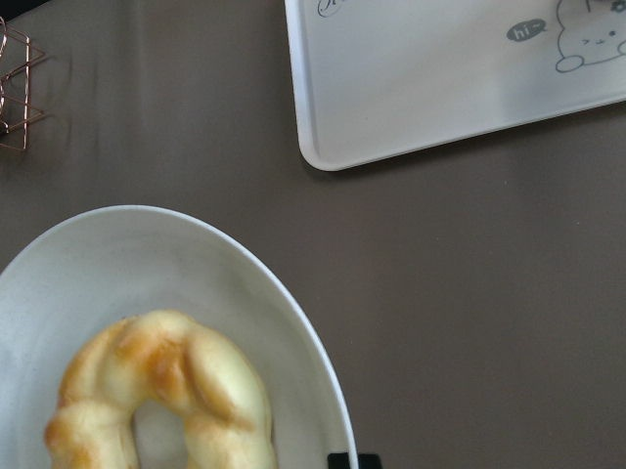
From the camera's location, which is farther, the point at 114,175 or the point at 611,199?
the point at 114,175

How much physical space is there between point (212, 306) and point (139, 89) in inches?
17.02

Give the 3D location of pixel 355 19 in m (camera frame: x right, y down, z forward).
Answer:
(0.039, -0.201, 0.425)

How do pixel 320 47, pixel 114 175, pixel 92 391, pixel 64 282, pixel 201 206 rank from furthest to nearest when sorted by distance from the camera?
pixel 114 175, pixel 201 206, pixel 320 47, pixel 64 282, pixel 92 391

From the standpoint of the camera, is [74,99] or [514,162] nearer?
[514,162]

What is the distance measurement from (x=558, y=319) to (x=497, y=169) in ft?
0.396

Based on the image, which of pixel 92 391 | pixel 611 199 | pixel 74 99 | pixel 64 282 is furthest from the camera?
pixel 74 99

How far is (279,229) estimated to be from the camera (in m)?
0.434

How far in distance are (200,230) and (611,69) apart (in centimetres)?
32.3

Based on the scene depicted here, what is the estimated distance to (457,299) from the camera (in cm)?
35.7

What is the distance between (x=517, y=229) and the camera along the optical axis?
0.344m

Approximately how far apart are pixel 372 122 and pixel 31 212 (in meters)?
0.475

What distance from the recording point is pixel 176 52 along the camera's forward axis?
522mm

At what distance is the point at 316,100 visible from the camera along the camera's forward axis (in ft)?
1.419

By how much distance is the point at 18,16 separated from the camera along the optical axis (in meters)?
0.668

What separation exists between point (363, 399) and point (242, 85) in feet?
1.087

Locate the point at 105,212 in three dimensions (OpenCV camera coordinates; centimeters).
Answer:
(-9.0, -0.9, 19.4)

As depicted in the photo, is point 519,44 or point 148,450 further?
point 519,44

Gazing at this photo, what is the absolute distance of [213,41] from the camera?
499 millimetres

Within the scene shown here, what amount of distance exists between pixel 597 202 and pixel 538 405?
0.499 feet

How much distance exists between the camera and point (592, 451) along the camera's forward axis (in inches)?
12.09

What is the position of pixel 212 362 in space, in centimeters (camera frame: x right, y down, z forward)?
(-3.8, 4.9, 17.2)

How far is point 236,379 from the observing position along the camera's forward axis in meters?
0.170
